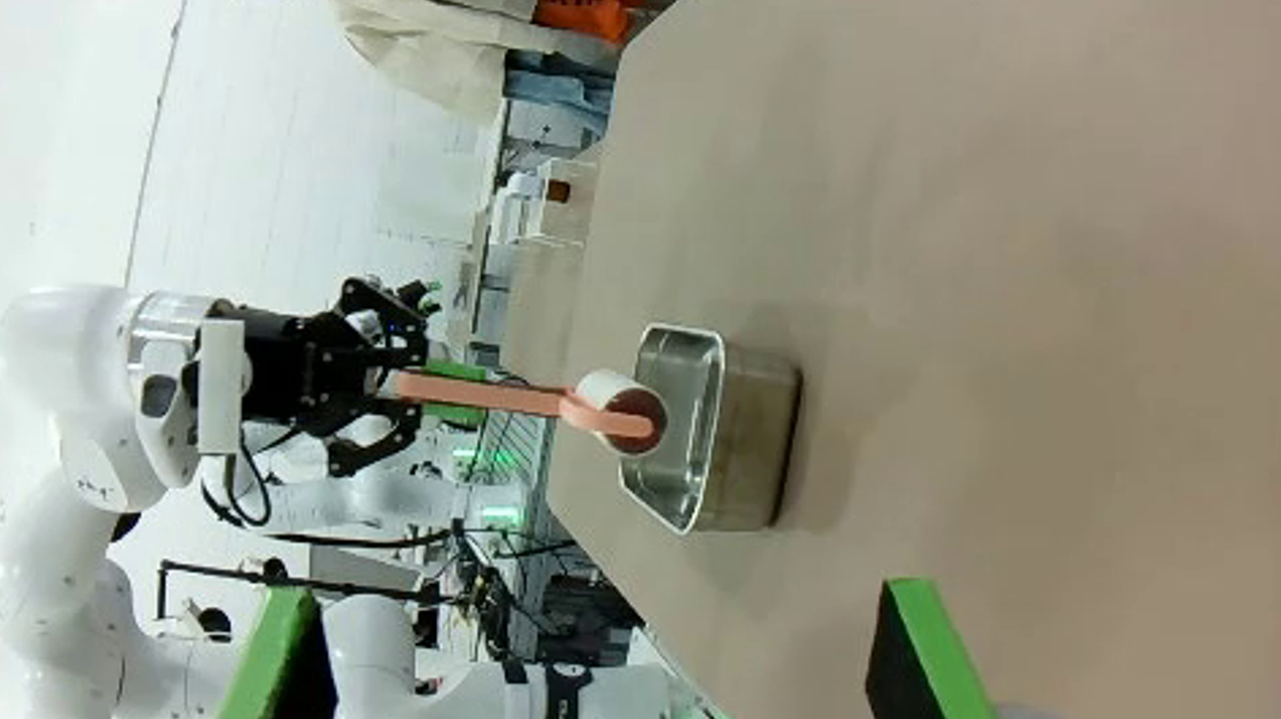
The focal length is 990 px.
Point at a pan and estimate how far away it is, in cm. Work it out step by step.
Pixel: (725, 427)
Endpoints: (694, 533), (724, 337)
Span in the image = sqrt((724 - 694)^2 + (533 - 337)^2) = 198 px
True span ≈ 11.7 cm
Distance = focal length * true span / span in the image = 990 * 11.7 / 198 = 58.5 cm
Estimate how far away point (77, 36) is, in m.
3.91
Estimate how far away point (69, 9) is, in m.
3.88
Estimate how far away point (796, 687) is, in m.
0.53
